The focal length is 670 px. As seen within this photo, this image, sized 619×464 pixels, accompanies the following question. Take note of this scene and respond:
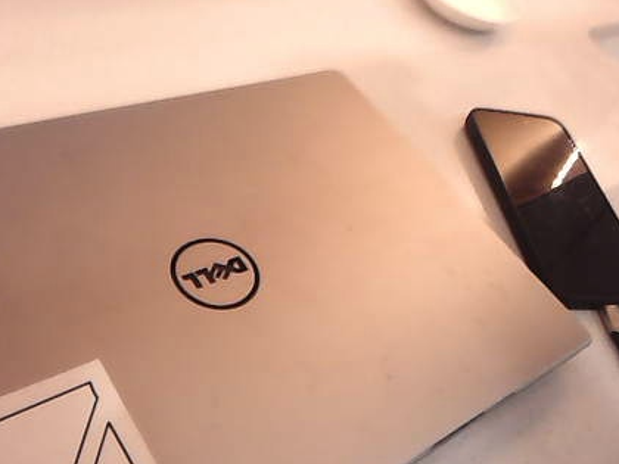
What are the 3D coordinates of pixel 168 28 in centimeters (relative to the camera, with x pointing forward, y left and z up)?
(44.8, 9.2, 13.3)

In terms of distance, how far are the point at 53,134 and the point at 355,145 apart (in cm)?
16.4

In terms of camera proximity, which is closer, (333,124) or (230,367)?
(230,367)

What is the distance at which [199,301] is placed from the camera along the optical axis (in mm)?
285

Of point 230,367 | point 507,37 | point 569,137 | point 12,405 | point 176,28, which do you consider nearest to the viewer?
point 12,405

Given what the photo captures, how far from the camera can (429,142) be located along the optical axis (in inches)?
17.76

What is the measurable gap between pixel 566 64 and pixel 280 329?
1.392ft

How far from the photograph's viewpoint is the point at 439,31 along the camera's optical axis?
1.834ft

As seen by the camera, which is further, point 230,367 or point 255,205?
point 255,205

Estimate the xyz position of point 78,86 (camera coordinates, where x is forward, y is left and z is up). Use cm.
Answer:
(38.5, 13.1, 8.3)

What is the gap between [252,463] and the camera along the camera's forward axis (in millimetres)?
244

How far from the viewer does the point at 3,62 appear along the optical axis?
0.381 metres

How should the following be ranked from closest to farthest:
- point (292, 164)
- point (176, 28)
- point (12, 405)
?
1. point (12, 405)
2. point (292, 164)
3. point (176, 28)

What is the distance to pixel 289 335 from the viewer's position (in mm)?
288

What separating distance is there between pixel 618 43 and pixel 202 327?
0.568 m

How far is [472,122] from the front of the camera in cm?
46.6

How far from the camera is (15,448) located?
0.732 feet

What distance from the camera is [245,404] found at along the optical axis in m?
0.259

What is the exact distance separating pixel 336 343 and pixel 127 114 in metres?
0.165

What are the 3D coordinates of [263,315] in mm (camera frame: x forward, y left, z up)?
(290, 20, -37)

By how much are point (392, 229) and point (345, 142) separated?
6.8 cm

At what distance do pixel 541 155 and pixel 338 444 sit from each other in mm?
284

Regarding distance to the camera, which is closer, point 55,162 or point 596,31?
point 55,162
